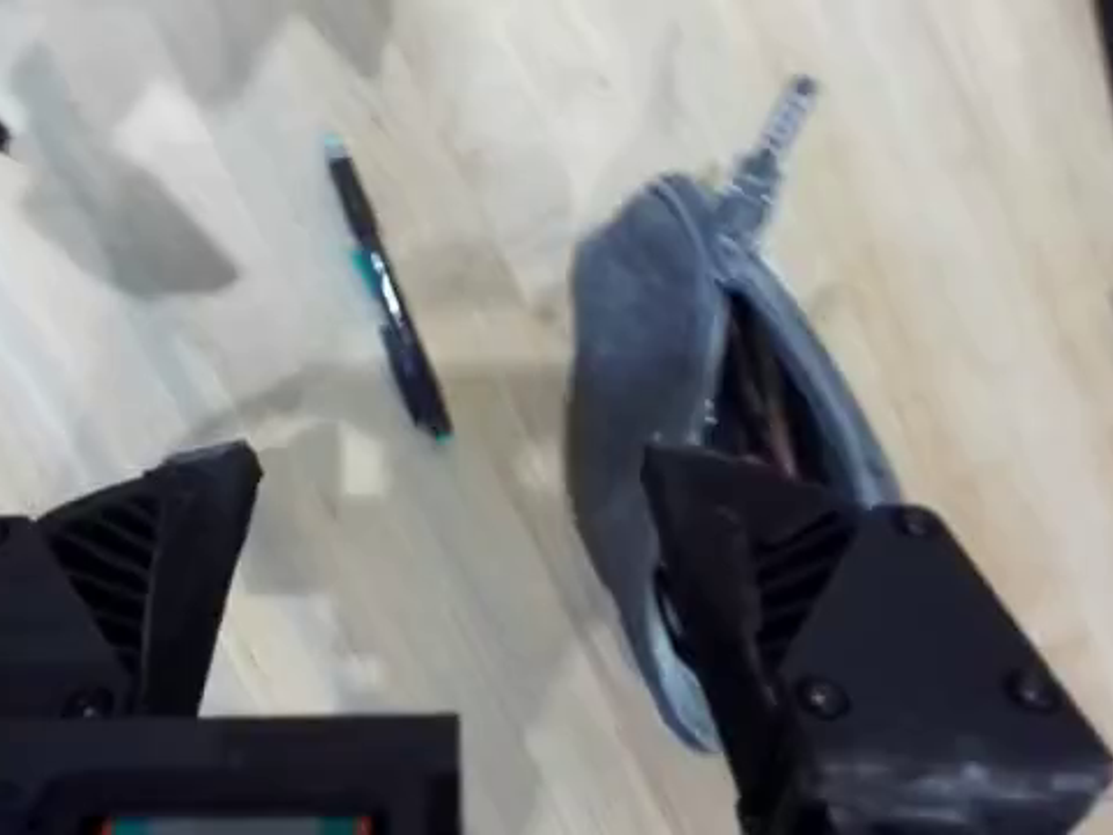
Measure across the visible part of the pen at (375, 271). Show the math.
Actual span: about 14.0 cm
Opposite edges: (327, 141), (438, 439)
Apparent span = sqrt((438 - 327)^2 + (439 - 141)^2) = 318 px
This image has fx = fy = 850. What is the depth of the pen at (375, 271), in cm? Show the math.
Depth = focal length * actual span / apparent span = 850 * 14.0 / 318 = 37.4 cm
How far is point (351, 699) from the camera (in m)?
0.389
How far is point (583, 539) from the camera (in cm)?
39.1
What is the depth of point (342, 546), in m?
0.384
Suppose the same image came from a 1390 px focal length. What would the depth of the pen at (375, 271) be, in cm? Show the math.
Depth = focal length * actual span / apparent span = 1390 * 14.0 / 318 = 61.2 cm
